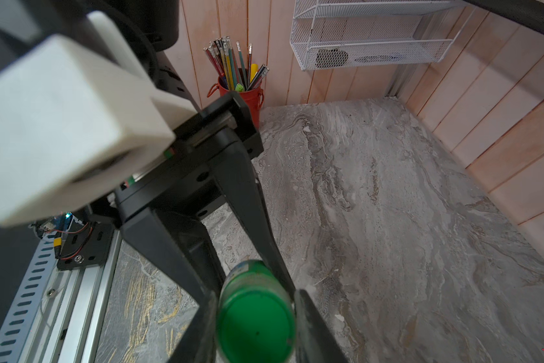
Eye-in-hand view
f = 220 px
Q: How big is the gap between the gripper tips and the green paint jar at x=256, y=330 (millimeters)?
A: 14 millimeters.
